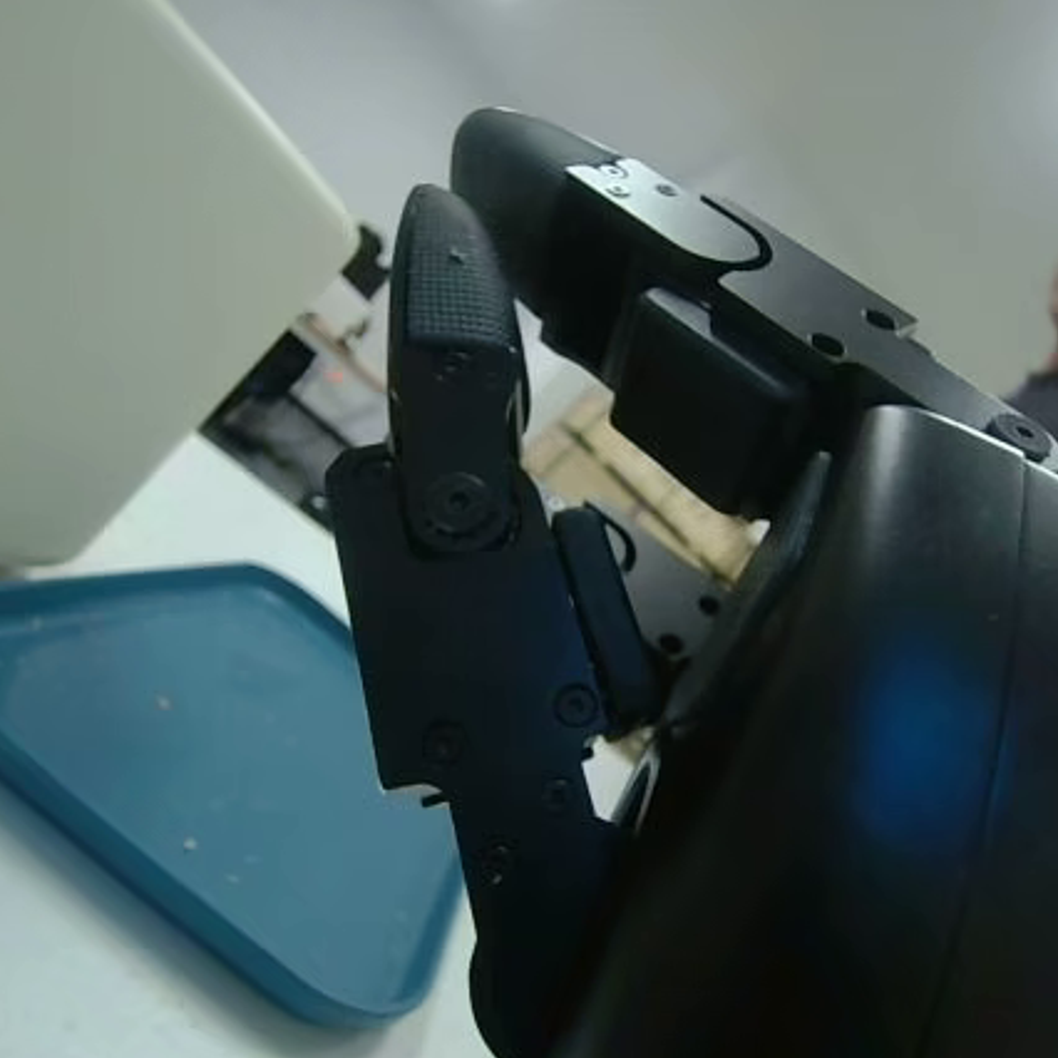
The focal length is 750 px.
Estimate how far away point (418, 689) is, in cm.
7.5
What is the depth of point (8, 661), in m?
0.215
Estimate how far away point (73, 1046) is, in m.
0.145
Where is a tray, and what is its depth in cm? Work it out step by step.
Location: (142, 743)
Edges: (27, 581), (449, 932)
Size in the image = sqrt((449 - 27)**2 + (932 - 581)**2) = 549 px
Physical size ~ 18.2 cm
Depth = focal length * physical size / size in the image = 750 * 18.2 / 549 = 24.9 cm
